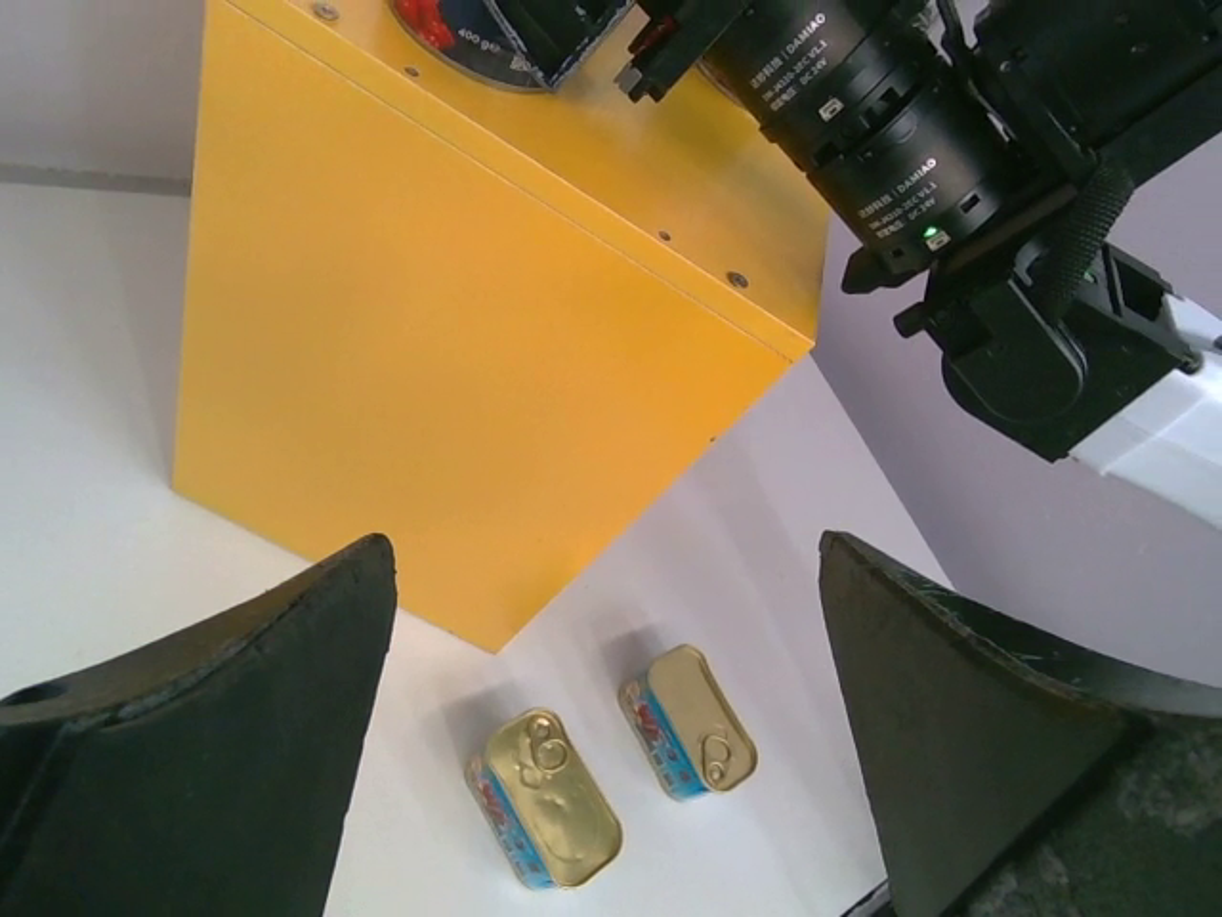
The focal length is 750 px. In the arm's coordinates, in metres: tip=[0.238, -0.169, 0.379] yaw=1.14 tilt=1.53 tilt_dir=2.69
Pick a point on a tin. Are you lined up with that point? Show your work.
Tin: at (554, 822)
Going straight down, the gripper lands at: (305, 853)
Gap right in the image ≈ 0.129 m
Gap up in the image ≈ 0.019 m
Image right, in the arm's axes = (cos(yaw), sin(yaw)) = (cos(1.14), sin(1.14)) = (0.418, 0.909)
Image up, in the arm's axes = (-sin(yaw), cos(yaw)) = (-0.909, 0.418)
Move = gap right × image right + gap up × image up = 0.129 × (0.418, 0.909) + 0.019 × (-0.909, 0.418) = (0.037, 0.125) m
New position = tip + move = (0.238, -0.169) + (0.037, 0.125) = (0.275, -0.044) m
Length of the move = √(0.037² + 0.125²) = 0.130 m
Lined up (within 0.02 m)? 0.130 ≥ 0.02, so no
